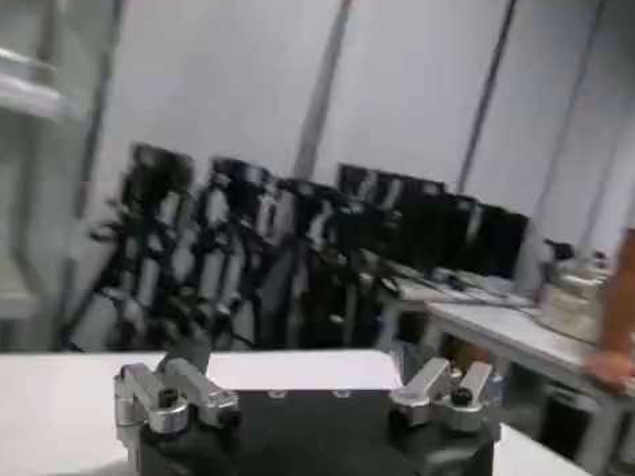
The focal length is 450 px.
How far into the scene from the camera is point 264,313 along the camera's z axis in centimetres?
143.3

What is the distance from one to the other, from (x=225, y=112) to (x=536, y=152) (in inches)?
96.77

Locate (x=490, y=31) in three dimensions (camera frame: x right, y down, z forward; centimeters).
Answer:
(98.1, -118.4, 264.6)

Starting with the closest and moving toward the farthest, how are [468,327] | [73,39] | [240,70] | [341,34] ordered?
1. [73,39]
2. [468,327]
3. [240,70]
4. [341,34]

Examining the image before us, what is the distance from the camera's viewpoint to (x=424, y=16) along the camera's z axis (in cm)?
225.9

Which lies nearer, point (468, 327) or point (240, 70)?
point (468, 327)

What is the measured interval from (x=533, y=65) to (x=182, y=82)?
7.946 feet

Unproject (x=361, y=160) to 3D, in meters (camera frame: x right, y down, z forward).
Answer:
(0.205, -0.375, 2.194)

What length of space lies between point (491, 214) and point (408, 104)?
27.90 inches

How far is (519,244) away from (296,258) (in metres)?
1.228

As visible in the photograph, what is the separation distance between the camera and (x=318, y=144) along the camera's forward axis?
6.494ft

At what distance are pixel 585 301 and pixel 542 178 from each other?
7.138ft

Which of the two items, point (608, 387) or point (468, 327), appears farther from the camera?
point (468, 327)

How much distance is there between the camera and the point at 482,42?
2.621m

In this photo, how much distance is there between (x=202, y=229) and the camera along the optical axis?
1118 millimetres

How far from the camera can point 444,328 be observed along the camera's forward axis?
1447 mm

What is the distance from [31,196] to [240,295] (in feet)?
2.147

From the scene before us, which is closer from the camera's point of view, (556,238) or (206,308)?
(206,308)

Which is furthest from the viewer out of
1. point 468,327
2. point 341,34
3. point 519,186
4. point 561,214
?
point 561,214

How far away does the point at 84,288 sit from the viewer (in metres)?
1.231

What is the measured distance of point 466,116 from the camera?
2674 mm

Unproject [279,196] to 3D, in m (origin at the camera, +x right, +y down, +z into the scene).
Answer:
(-0.138, -0.142, 1.543)

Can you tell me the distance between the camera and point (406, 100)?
230.6cm
